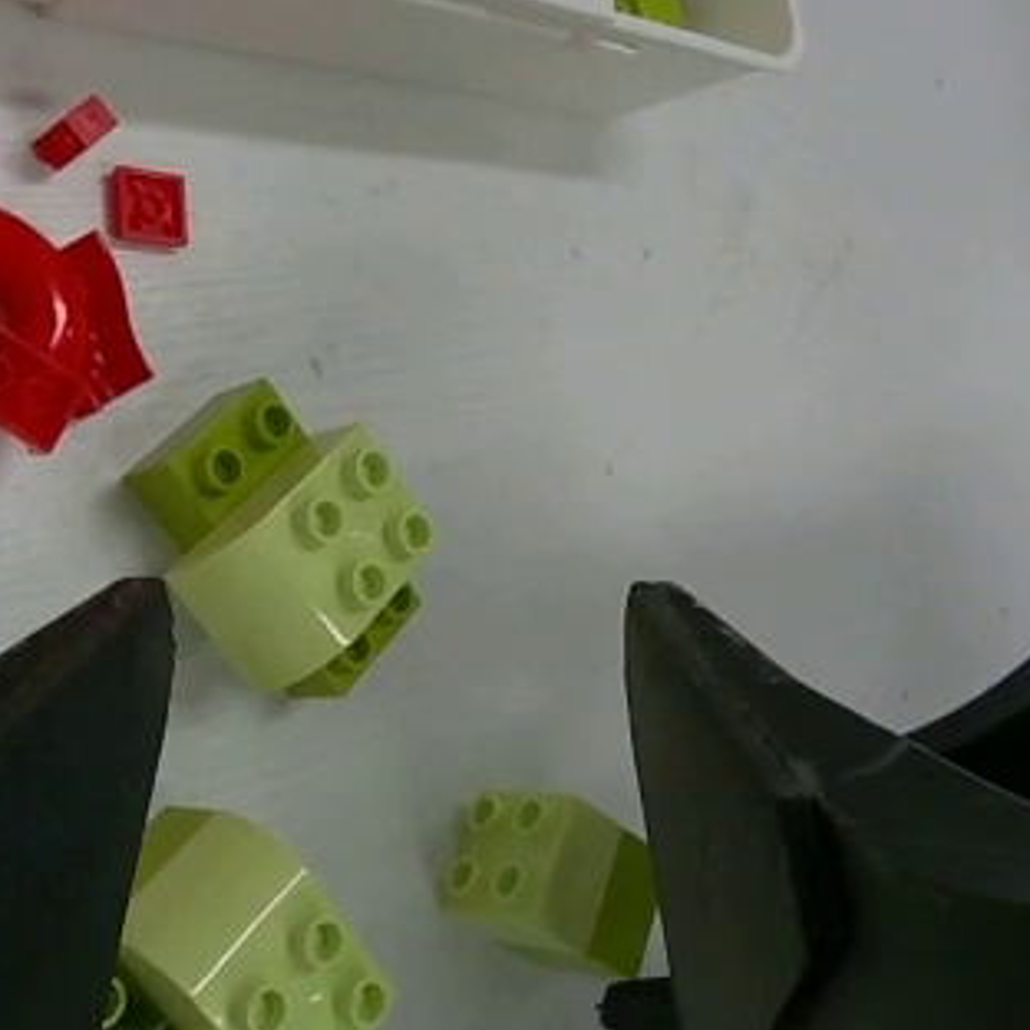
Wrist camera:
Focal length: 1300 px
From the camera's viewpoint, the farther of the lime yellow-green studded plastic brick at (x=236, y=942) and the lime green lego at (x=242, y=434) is the lime green lego.
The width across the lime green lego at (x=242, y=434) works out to 2.0 centimetres.
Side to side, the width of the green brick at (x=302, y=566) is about 3.5 centimetres.
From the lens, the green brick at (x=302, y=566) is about 25.0 centimetres away.
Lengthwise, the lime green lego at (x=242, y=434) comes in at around 3.6 centimetres.
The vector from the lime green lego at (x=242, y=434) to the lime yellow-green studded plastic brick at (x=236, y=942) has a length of 9.9 centimetres.
